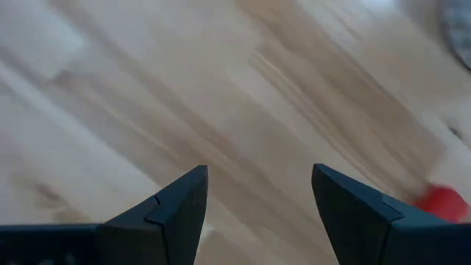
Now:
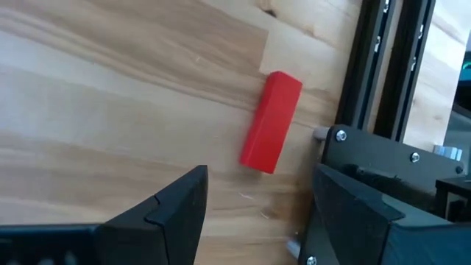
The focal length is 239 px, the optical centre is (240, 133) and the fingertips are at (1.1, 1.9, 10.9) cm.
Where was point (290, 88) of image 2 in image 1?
[458, 207]
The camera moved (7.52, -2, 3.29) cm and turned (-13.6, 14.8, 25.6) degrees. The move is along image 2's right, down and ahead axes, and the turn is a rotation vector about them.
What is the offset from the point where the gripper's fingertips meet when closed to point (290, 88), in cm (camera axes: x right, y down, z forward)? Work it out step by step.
Match in image 1: (458, 207)
Lens distortion: small
Corrected for the turn = (458, 207) rotated by (13.6, -14.8, -25.6) degrees = (363, 71)
Disparity in x = 363 - 290 = 73 px
Pixels from centre = 363 - 240 = 123 px
Depth = (focal length · move right - pixels from centre · move ahead) / disparity = (239 · 7.52 - 123 · 3.29) / 73 = (1797.28 - 404.67) / 73 = 1392.61 / 73 = 19.1 cm
Right of the camera = (x - centre x) · depth / focal length = (290 - 240) · 19.1 / 239 = 4.0 cm
Down from the camera = (y - centre y) · depth / focal length = (88 - 133) · 19.1 / 239 = -3.6 cm
Offset = (right, down, depth) - fingertips = (4.0, -3.6, 19.1) - (1.1, 1.9, 10.9) = (2.9, -5.5, 8.2) cm
Between the fingers? no
